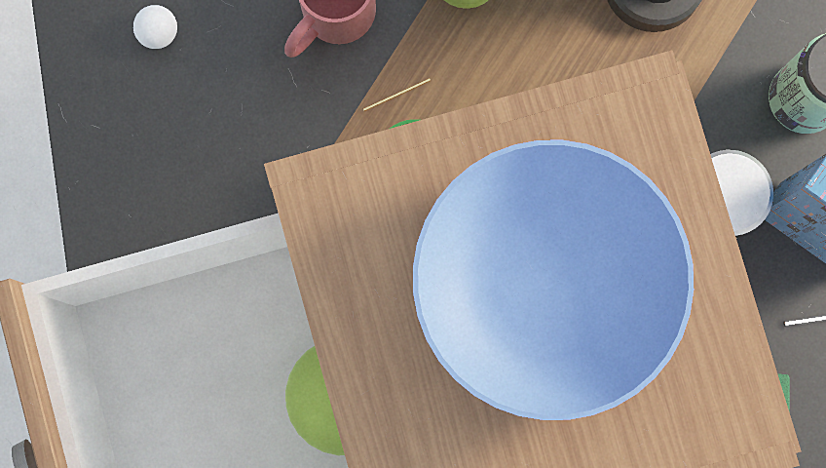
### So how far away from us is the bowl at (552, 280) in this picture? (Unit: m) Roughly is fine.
1.0m

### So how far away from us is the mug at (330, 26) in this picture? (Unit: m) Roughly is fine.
1.4m

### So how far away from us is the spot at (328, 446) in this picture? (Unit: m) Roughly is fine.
1.1m

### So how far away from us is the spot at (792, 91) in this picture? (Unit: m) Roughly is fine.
1.4m

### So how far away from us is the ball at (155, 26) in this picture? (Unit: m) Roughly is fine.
1.5m

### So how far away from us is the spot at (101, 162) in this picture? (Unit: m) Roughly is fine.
1.5m

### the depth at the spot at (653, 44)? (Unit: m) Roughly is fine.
1.5m

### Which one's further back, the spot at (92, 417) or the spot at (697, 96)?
The spot at (697, 96)

